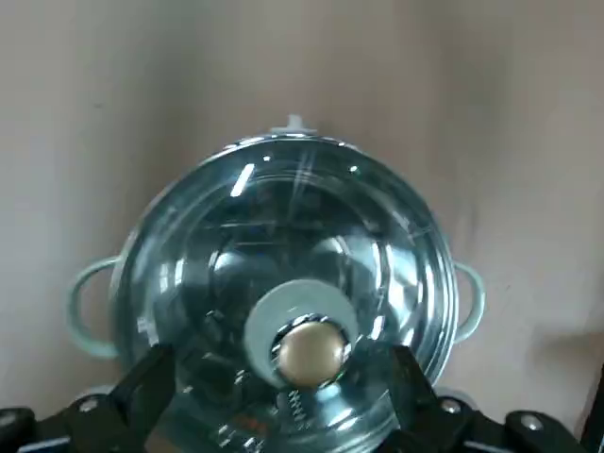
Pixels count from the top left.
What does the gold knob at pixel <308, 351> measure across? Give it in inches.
1.4 inches
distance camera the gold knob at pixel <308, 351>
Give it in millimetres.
196 millimetres
